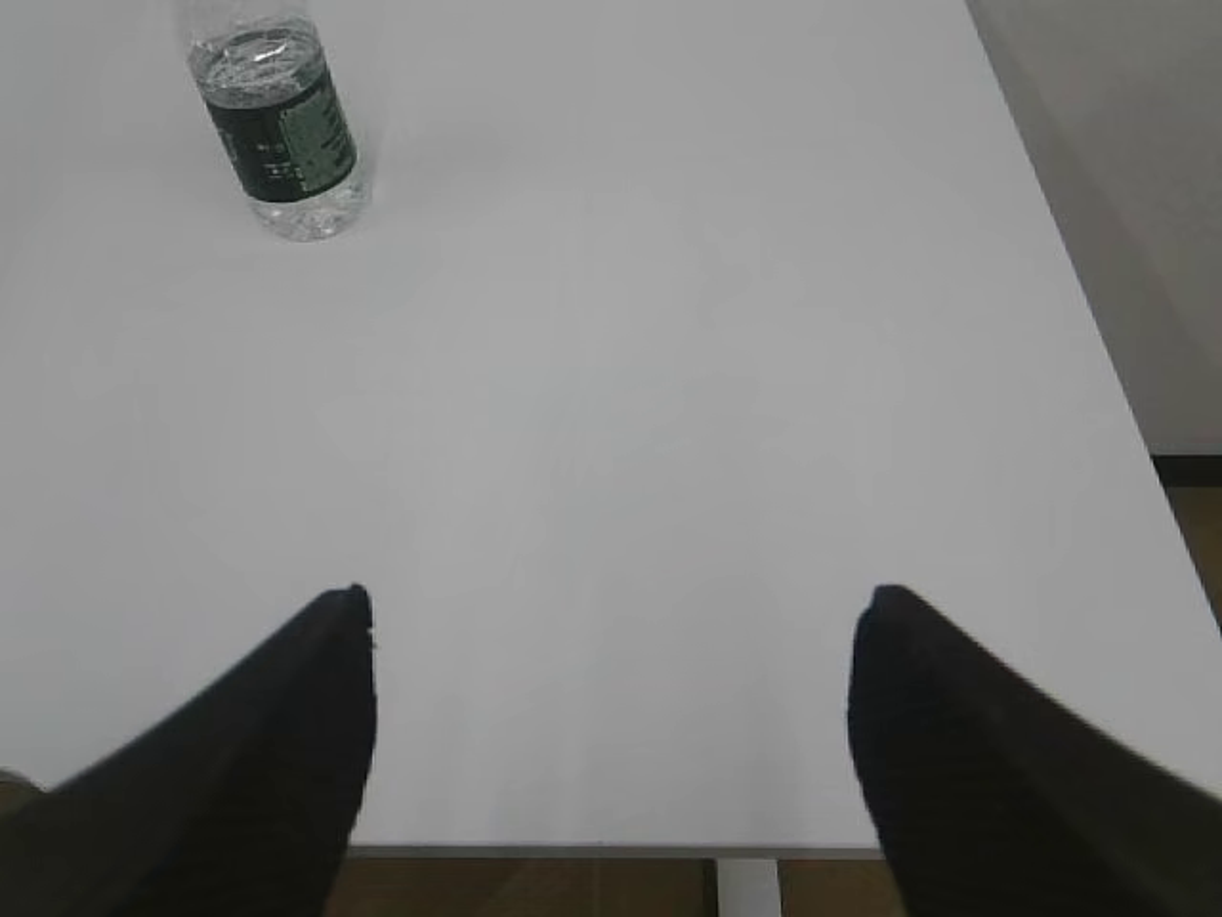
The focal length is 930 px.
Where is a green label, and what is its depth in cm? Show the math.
Pixel: (291, 151)
Endpoints: (232, 160), (344, 120)
Size in pixels = √((344 - 232)² + (160 - 120)²) = 119 px
Physical size ≈ 5.6 cm
Distance = focal length × physical size / size in pixels = 930 × 5.6 / 119 = 43.8 cm
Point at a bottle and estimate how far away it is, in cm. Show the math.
Pixel: (256, 58)
Endpoints: (217, 131), (335, 91)
Size in pixels = √((335 - 217)² + (131 - 91)²) = 125 px
Physical size ≈ 5.7 cm
Distance = focal length × physical size / size in pixels = 930 × 5.7 / 125 = 42.4 cm
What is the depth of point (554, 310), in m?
0.455
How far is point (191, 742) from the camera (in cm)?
8.0
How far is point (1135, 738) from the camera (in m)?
0.323
